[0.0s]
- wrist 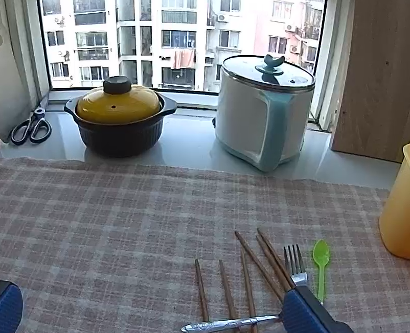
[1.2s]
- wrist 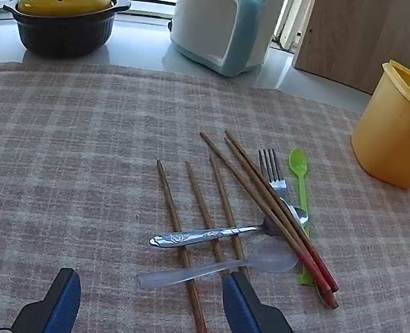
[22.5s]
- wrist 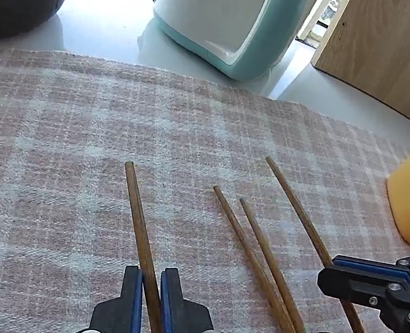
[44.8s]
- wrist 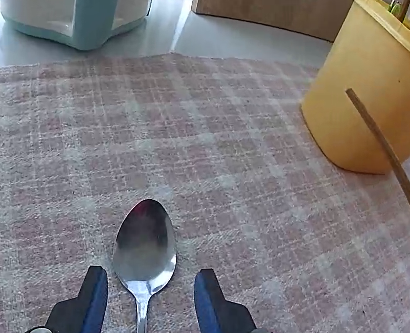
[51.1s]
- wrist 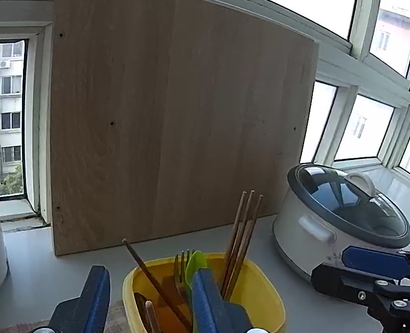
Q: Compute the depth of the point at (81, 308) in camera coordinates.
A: around 3.4in
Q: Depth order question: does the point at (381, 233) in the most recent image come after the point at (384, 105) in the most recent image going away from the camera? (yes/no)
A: no
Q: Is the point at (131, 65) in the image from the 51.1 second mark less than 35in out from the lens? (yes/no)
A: yes
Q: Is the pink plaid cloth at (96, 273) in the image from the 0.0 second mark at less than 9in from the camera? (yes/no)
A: no
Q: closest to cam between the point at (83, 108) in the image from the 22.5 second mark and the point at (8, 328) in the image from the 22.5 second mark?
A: the point at (8, 328) in the image from the 22.5 second mark
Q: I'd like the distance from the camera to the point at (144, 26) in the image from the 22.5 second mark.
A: around 13.0in
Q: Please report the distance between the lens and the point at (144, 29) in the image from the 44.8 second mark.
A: around 12.8in
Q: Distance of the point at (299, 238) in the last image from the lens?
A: around 20.1in
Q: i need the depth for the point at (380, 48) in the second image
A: around 22.5in
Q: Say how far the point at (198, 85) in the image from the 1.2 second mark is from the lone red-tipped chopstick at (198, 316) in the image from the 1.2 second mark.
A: around 12.5in
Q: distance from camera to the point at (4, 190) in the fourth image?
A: around 6.2in
